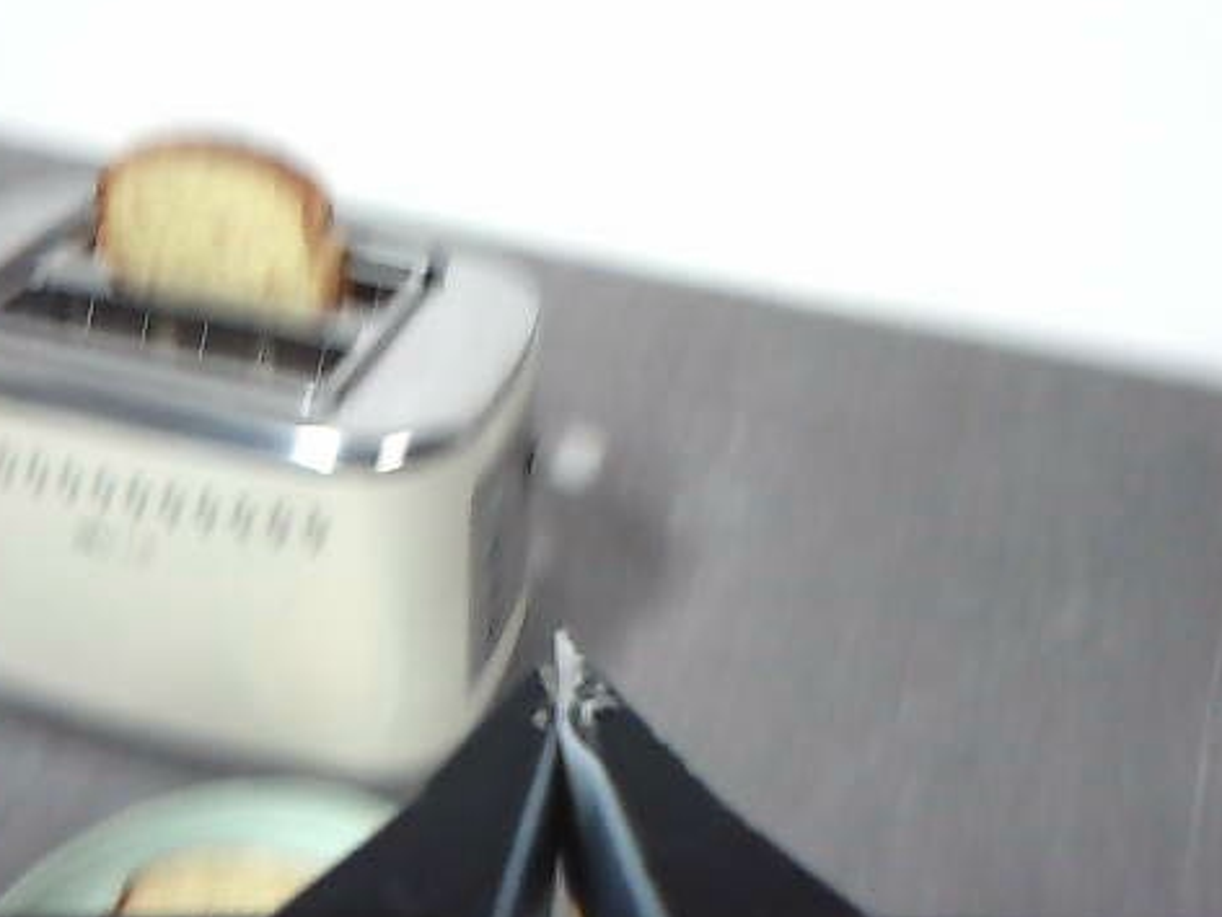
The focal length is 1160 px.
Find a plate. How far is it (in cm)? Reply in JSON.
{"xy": [78, 874], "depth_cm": 43.1}
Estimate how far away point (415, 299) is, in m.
0.46
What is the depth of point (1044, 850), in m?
0.48
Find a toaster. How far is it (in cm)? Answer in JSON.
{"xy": [208, 501], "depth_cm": 40.1}
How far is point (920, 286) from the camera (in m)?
0.82
